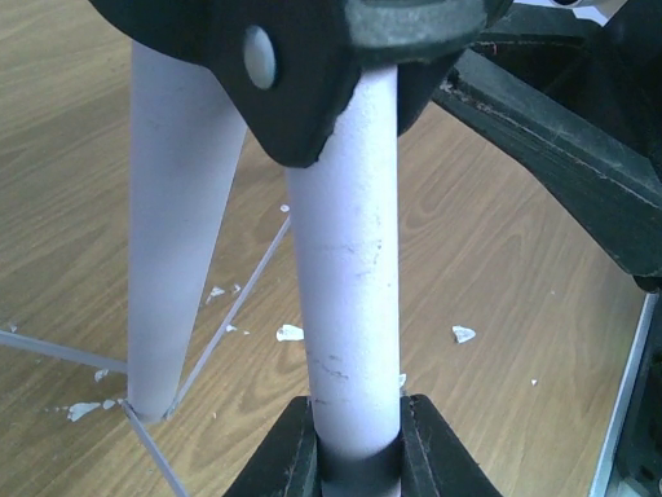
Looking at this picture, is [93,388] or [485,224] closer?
[93,388]

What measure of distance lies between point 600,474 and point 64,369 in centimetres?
32.8

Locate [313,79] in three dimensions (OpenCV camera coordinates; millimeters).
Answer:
(-2, -17, 51)

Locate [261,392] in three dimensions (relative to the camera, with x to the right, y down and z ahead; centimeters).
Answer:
(-3.8, 7.9, 28.1)

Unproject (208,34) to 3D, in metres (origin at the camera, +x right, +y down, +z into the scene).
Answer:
(-0.015, -0.027, 0.064)

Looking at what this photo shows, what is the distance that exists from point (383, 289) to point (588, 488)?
331 millimetres

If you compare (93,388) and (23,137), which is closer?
(93,388)

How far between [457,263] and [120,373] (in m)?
0.237

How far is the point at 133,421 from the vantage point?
254 millimetres

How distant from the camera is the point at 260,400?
0.279m

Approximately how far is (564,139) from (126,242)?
0.268 meters

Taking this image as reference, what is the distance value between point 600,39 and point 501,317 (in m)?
0.269

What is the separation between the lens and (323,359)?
0.224ft

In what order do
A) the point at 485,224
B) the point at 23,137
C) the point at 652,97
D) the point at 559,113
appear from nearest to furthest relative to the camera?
the point at 559,113
the point at 652,97
the point at 23,137
the point at 485,224

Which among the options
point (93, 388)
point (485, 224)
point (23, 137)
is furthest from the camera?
point (485, 224)

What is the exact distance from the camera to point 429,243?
1.239ft

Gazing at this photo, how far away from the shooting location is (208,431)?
10.32 inches

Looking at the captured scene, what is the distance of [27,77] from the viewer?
0.339 m

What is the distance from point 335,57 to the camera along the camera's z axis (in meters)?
0.047

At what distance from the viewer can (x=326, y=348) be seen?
6.7cm

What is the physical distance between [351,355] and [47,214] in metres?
0.283

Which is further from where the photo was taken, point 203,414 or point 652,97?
point 203,414

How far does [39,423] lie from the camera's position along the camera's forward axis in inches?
9.51
